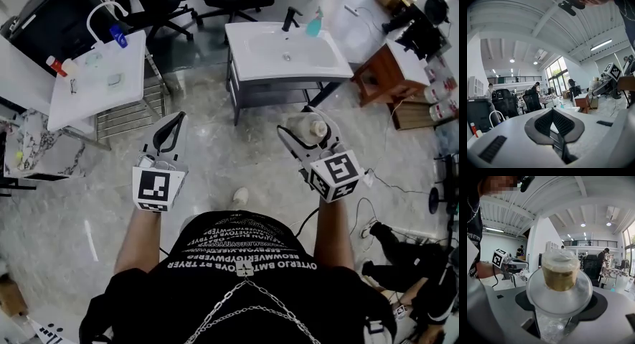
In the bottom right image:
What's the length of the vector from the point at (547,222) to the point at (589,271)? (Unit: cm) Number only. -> 347.8
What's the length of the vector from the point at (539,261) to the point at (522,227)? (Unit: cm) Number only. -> 244.1
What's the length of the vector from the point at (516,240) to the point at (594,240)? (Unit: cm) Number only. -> 836.8
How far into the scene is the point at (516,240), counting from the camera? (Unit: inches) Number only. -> 155.9
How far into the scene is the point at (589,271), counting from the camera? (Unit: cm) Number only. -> 119.4
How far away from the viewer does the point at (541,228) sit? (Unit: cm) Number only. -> 158.4
